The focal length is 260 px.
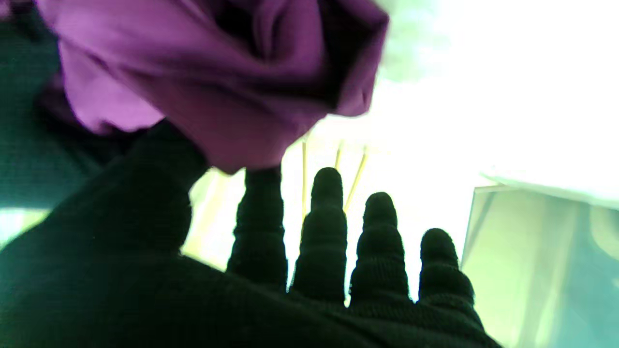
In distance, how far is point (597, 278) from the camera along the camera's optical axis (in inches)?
17.68

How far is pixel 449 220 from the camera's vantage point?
0.548 metres

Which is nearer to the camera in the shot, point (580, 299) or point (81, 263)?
point (81, 263)

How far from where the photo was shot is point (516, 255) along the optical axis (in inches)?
19.65

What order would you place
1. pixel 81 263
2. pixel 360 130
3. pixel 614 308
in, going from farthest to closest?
pixel 614 308
pixel 360 130
pixel 81 263

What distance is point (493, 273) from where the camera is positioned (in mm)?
511

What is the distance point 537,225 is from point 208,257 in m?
0.712

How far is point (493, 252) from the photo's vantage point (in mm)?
514

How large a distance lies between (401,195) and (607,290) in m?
0.375

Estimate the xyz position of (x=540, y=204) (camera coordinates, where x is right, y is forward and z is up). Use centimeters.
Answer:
(42.8, 48.9, -6.5)

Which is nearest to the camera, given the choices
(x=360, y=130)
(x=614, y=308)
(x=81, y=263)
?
(x=81, y=263)

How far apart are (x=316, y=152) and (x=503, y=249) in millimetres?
449

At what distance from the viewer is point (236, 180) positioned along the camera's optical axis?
2.374 ft

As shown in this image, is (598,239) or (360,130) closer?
(360,130)

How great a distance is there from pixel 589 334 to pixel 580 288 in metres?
0.077

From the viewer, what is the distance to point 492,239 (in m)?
0.517

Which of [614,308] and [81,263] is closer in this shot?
[81,263]

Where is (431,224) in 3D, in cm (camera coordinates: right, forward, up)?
(25.5, 56.1, -11.5)

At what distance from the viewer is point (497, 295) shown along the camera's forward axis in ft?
1.661

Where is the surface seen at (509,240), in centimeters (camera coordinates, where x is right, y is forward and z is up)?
(38.1, 50.5, -13.5)

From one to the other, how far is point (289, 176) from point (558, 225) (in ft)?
1.859

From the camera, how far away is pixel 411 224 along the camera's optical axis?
22.80 inches

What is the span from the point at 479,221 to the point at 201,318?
60.1 centimetres
